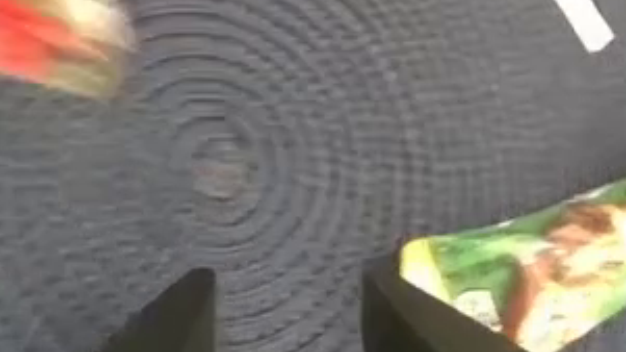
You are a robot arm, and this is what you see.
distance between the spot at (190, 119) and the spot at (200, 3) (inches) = 1.2
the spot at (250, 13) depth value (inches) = 6.5
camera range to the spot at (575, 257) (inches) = 6.6
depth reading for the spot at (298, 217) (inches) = 6.4
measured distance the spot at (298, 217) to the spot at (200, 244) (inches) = 1.0
